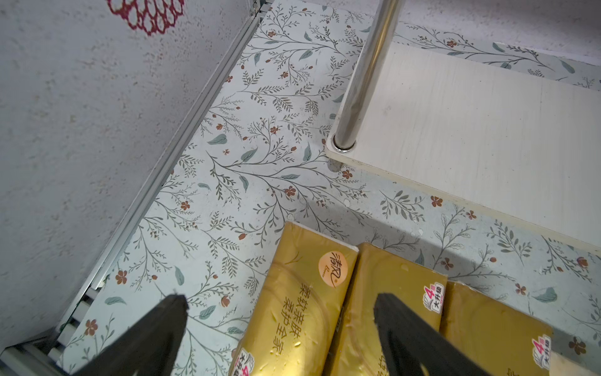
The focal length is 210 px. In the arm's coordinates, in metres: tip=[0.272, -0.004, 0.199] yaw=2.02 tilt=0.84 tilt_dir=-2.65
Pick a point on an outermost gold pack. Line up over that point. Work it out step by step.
Outermost gold pack: at (285, 343)
Spot straight below the gripper: (293, 287)
Gap right in the image: about -0.008 m
Gap up in the image: about -0.043 m
Image right, in the arm's axes = (cos(yaw), sin(yaw)) = (cos(2.02), sin(2.02)) = (-0.434, 0.901)
Image up, in the arm's axes = (-sin(yaw), cos(yaw)) = (-0.901, -0.434)
Move = gap right * image right + gap up * image up = -0.008 * (-0.434, 0.901) + (-0.043) * (-0.901, -0.434) = (0.042, 0.011) m
New position = tip + move = (0.272, -0.004) + (0.042, 0.011) = (0.314, 0.007) m
Distance to move = sqrt(0.042^2 + 0.011^2) = 0.043 m
Lined up before the move (within 0.02 m)? 0.043 >= 0.02, so no
